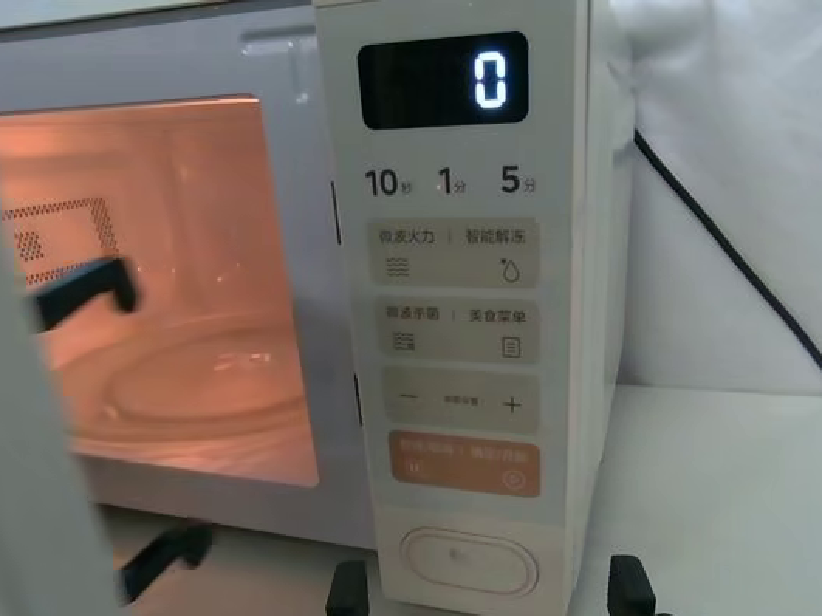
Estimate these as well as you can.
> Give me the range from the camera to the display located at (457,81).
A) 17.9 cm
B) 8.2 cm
A) 17.9 cm
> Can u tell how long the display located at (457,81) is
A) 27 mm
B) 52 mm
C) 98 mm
B) 52 mm
